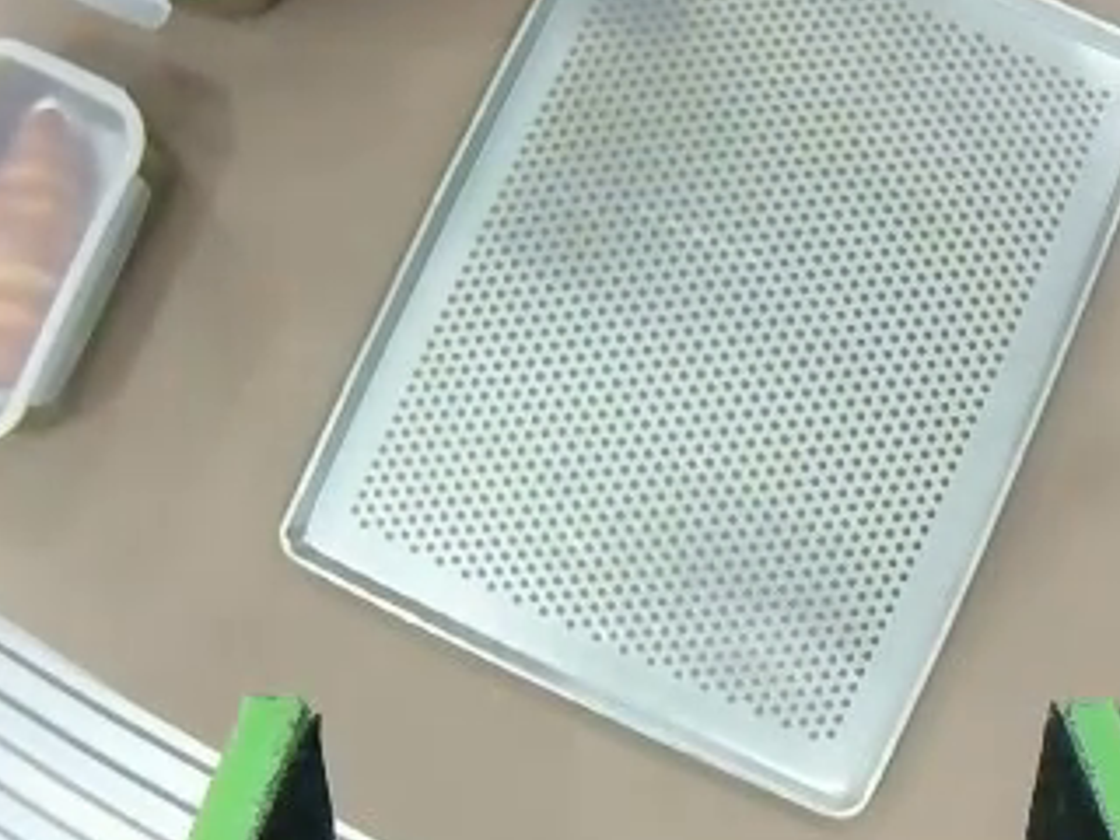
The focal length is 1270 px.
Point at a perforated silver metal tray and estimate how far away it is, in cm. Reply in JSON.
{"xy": [736, 295], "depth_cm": 60.4}
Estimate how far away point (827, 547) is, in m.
0.587
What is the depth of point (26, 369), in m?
0.554
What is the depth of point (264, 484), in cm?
60.8
